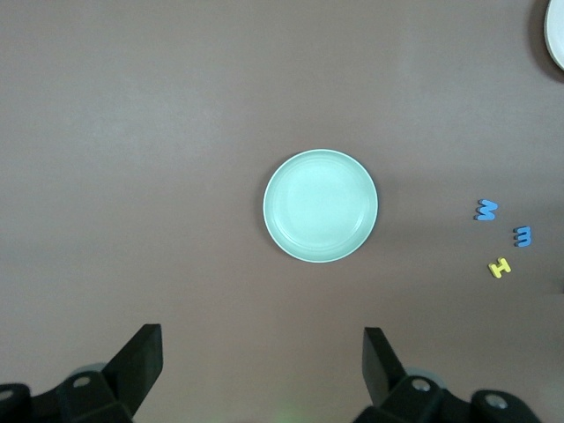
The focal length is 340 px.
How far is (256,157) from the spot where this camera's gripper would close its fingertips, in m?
0.47

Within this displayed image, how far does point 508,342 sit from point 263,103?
66.7 cm

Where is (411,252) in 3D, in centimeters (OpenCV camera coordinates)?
(23.9, 7.0, 63.9)

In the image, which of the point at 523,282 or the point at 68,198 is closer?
the point at 68,198

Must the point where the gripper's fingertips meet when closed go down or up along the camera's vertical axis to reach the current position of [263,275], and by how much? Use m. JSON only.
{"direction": "down", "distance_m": 0.050}

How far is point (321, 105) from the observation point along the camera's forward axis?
0.58m

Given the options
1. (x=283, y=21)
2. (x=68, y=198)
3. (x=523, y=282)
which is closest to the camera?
(x=283, y=21)

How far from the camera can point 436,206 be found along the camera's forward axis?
62.4cm

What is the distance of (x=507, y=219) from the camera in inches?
24.95

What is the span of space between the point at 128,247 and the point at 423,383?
0.61m

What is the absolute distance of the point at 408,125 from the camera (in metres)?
0.59

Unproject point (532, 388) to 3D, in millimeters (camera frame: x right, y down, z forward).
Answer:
(514, 358, 703)

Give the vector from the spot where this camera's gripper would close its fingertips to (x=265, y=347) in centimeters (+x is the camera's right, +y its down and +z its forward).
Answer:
(-2.7, 19.7, 50.2)

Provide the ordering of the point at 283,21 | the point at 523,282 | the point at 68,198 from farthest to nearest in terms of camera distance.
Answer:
the point at 523,282 → the point at 68,198 → the point at 283,21

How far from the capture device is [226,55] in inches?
22.21

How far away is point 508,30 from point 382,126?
259 mm

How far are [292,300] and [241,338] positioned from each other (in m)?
0.13

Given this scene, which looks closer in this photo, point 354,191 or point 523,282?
point 354,191

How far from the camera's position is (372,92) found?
58.3cm

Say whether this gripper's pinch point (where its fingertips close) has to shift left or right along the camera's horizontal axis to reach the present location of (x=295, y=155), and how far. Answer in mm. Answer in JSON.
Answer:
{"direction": "right", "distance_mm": 29}

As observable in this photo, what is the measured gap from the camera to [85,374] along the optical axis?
0.348ft

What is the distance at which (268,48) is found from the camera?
0.56 metres

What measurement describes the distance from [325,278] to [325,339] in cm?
12.6

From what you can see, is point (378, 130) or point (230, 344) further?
point (230, 344)

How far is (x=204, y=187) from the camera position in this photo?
60.4cm

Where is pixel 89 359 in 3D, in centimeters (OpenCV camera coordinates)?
(-38.0, 28.0, 65.9)

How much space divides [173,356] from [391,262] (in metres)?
0.46
